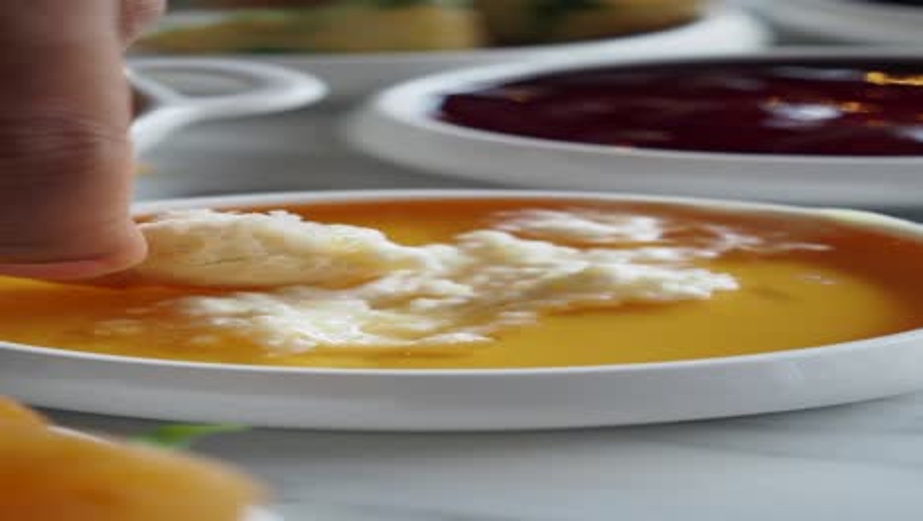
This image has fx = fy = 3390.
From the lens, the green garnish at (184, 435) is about 36.8 centimeters away.
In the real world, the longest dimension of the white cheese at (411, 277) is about 9.1 centimeters.
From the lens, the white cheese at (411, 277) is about 46.6 centimeters away.
